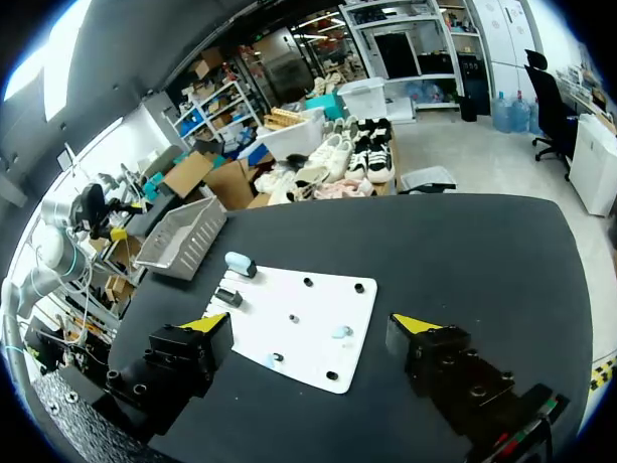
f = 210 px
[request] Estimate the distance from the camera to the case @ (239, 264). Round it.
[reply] ~34 cm
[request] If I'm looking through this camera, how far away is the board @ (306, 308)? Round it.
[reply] ~29 cm
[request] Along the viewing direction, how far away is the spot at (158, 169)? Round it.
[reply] ~277 cm
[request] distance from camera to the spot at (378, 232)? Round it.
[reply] ~34 cm
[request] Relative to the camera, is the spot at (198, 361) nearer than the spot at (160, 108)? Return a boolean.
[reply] true
